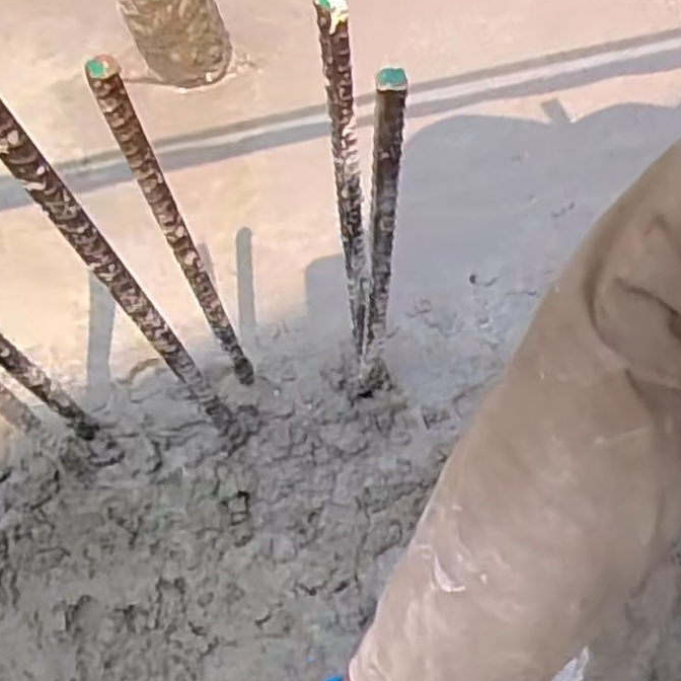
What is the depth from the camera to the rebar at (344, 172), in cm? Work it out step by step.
Edge pixels: (320, 0), (361, 353)
Actual size parallel to the image plane ≈ 18.1 cm
Apparent size = √((361 - 320)² + (353 - 0)²) = 355 px
Focal length ≈ 800 px
Distance = focal length · actual size / apparent size = 800 · 18.1 / 355 = 40.8 cm
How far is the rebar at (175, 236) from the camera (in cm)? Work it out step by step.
Edge pixels: (96, 56), (245, 384)
Actual size parallel to the image plane ≈ 17.9 cm
Apparent size = √((245 - 96)² + (384 - 56)²) = 360 px
Distance = focal length · actual size / apparent size = 800 · 17.9 / 360 = 39.8 cm
